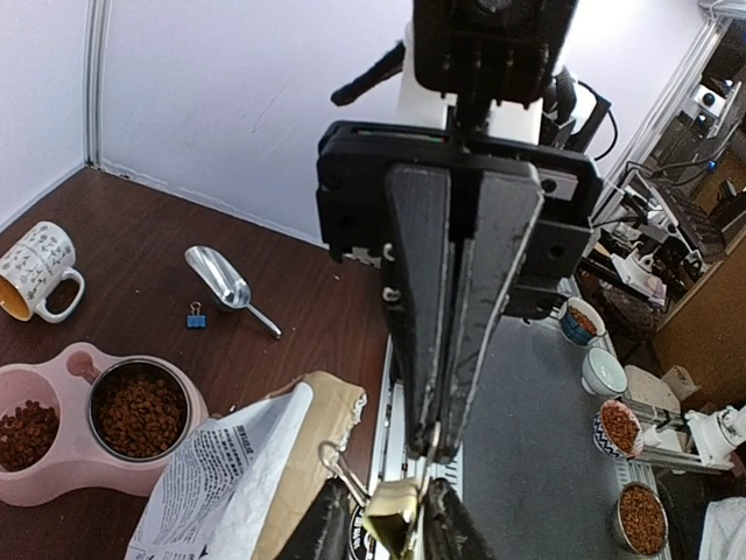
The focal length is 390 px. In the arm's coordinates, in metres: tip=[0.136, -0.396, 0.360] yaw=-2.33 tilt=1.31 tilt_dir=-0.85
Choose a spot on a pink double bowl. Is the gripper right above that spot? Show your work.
Pink double bowl: at (78, 461)
Spot straight below the gripper: (387, 495)
Offset right in the picture ≈ -0.216 m
Offset up in the picture ≈ 0.065 m
Picture right, in the arm's axes = (cos(yaw), sin(yaw)) = (cos(-2.33), sin(-2.33)) = (-0.688, -0.725)
Picture up, in the arm's axes = (-sin(yaw), cos(yaw)) = (0.725, -0.688)
Move = offset right * picture right + offset up * picture up = -0.216 * (-0.688, -0.725) + 0.065 * (0.725, -0.688) = (0.196, 0.112) m
Target = tip + move = (0.136, -0.396) + (0.196, 0.112) = (0.332, -0.284) m
Length of the move = sqrt(0.196^2 + 0.112^2) = 0.226 m
Lined up (within 0.02 m)? 0.226 >= 0.02, so no
